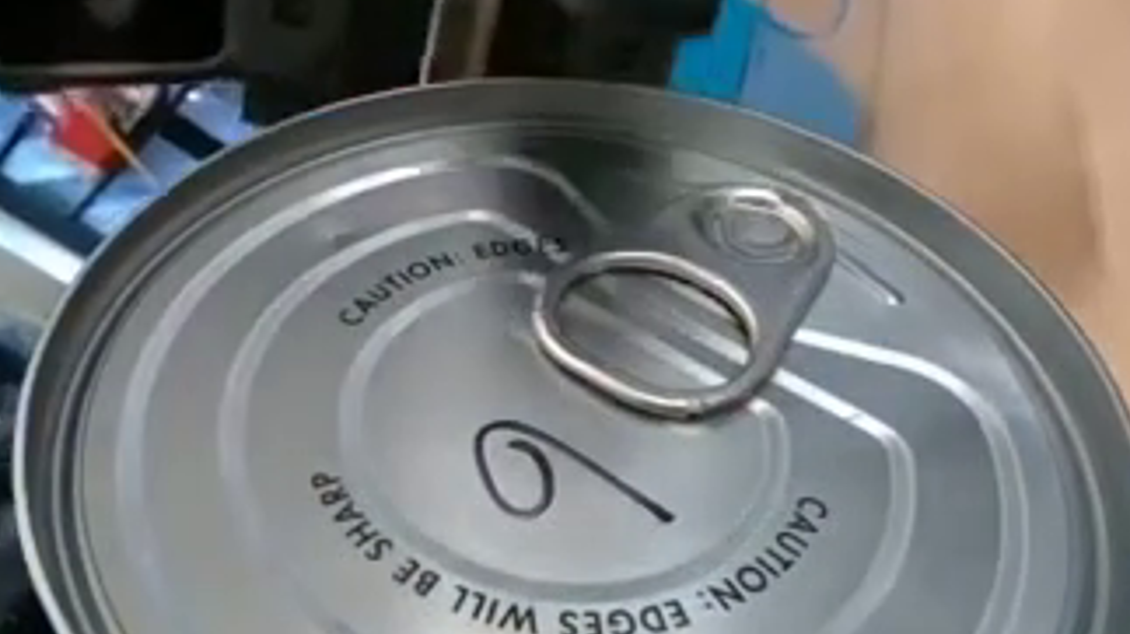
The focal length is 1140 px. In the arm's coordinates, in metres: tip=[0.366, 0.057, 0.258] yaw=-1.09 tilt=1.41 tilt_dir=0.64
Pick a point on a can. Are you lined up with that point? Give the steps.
Can: at (585, 509)
Going straight down, the gripper lands at: (506, 560)
Gap right in the image: about 0.018 m
Gap up in the image: about -0.018 m, ignoring height (the point only appears above the landing spot because of the viewpoint)
Image right, in the arm's axes = (cos(yaw), sin(yaw)) = (cos(-1.09), sin(-1.09)) = (0.462, -0.887)
Image up, in the arm's axes = (-sin(yaw), cos(yaw)) = (0.887, 0.462)
Move = gap right * image right + gap up * image up = 0.018 * (0.462, -0.887) + (-0.018) * (0.887, 0.462) = (-0.008, -0.024) m
Goal = tip + move = (0.366, 0.057) + (-0.008, -0.024) = (0.358, 0.033) m
Distance to move = sqrt((-0.008)^2 + (-0.024)^2) = 0.025 m
Lined up (within 0.02 m)? 0.025 >= 0.02, so no
